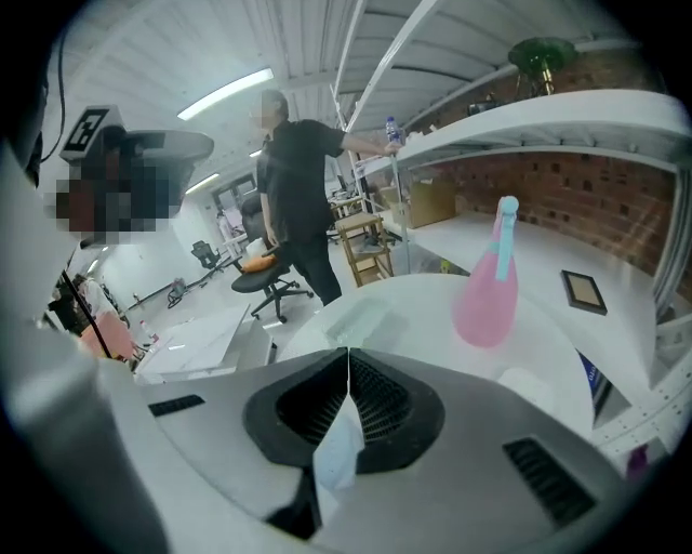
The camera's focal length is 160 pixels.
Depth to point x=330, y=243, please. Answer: 126.5 in.
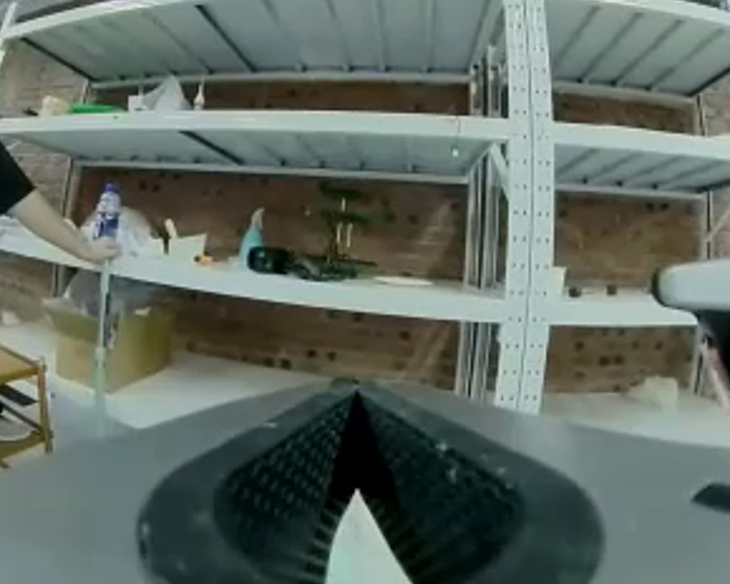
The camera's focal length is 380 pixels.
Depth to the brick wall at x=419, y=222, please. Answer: 58.6 in.
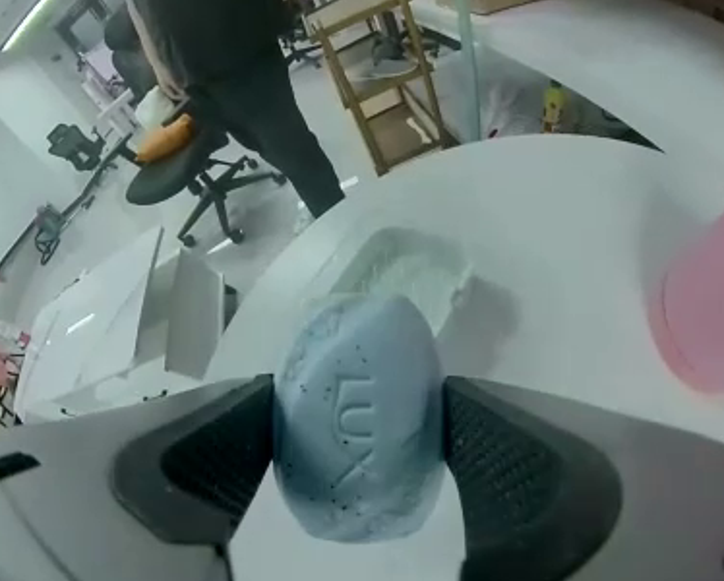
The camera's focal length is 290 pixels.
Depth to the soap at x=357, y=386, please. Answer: 3.3 in.
